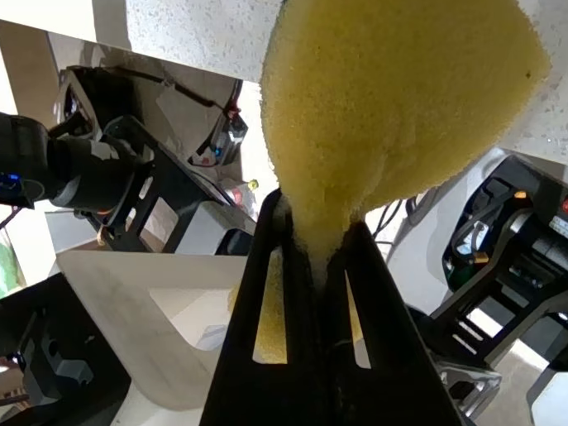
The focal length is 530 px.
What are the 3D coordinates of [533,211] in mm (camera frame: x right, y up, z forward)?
(431, 3, 941)

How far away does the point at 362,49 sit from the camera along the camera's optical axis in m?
0.098

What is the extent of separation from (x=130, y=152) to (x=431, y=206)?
0.662 meters

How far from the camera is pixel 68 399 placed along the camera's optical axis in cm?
24.6

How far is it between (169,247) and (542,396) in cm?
77.2

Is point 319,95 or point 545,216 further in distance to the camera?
point 545,216

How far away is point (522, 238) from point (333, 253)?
950mm

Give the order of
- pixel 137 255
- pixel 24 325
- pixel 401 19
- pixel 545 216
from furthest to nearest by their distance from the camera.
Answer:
pixel 545 216 → pixel 137 255 → pixel 24 325 → pixel 401 19

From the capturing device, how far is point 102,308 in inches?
11.54

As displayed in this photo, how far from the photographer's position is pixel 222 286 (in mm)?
399

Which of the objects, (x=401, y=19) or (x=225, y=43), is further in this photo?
(x=225, y=43)

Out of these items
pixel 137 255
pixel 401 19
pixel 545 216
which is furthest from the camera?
pixel 545 216

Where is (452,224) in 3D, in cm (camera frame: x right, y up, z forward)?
(32.7, -2.2, 105.4)

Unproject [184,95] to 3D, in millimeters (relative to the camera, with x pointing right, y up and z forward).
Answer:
(-355, 418, 1885)

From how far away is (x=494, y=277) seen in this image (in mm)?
952

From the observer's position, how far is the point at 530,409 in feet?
3.342

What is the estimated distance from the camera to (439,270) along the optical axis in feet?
3.571

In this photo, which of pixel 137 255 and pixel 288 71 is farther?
pixel 137 255

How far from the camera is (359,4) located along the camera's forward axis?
0.319 feet

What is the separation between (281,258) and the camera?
108 mm

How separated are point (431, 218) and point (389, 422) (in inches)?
41.34

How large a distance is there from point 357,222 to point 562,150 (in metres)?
0.184
